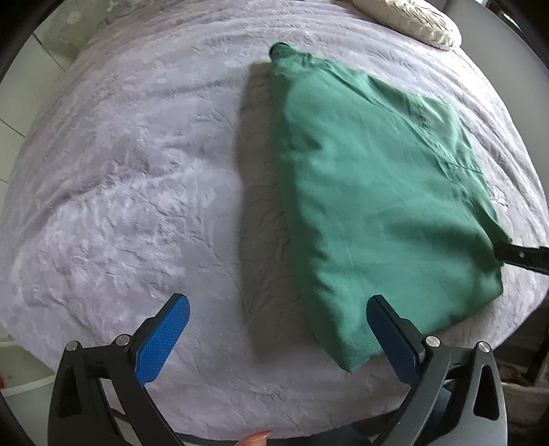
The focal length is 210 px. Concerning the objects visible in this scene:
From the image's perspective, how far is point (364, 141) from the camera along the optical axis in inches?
6.85

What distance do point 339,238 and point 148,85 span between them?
1.300 feet

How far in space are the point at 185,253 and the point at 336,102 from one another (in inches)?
8.80

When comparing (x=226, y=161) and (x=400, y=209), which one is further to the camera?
(x=226, y=161)

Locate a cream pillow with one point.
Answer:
[411,20]

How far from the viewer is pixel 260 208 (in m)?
0.213

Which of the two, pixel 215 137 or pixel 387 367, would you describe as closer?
pixel 387 367

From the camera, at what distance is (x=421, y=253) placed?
145 mm

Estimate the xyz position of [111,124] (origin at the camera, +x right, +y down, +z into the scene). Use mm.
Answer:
(-274, -183, 240)

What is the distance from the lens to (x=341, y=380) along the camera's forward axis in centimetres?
17.1

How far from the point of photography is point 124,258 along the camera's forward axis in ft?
0.653

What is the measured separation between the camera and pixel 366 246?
145 mm

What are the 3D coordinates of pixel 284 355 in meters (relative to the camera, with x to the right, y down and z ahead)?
(0.012, 0.121, 0.182)

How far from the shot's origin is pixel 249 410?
169mm

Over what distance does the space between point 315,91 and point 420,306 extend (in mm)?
231

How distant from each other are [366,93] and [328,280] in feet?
0.725

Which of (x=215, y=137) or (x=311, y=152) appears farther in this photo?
(x=215, y=137)

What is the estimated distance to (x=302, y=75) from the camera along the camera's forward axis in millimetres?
192
